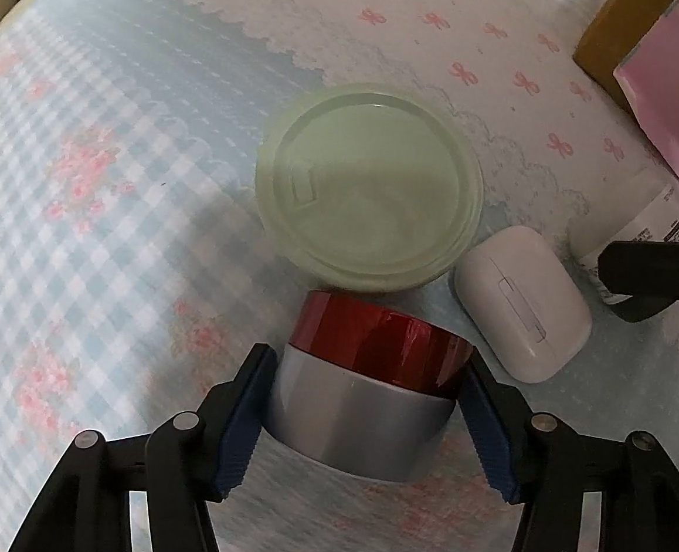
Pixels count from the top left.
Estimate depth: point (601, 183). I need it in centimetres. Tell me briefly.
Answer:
Point (601, 183) is at a depth of 13.5 cm.
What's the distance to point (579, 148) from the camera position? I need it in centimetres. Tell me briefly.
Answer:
The depth of point (579, 148) is 14.0 cm.
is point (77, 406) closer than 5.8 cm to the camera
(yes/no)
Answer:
no
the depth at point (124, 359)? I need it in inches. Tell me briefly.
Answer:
The estimated depth of point (124, 359) from the camera is 4.5 in.
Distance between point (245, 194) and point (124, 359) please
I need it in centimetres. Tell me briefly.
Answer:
Point (245, 194) and point (124, 359) sit about 7.7 cm from each other.
